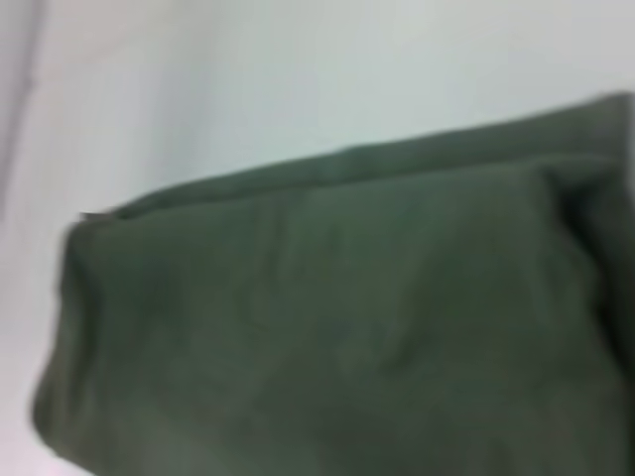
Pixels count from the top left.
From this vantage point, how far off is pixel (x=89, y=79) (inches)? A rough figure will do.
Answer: 28
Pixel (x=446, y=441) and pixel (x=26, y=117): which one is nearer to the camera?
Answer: pixel (x=446, y=441)
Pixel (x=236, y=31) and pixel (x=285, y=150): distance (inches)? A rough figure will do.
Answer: 6
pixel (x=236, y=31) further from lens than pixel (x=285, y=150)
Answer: Yes
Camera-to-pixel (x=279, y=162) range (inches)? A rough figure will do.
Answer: 17
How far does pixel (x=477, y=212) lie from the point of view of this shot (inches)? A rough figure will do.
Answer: 12
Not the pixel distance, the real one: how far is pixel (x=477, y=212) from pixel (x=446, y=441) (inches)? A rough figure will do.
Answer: 4
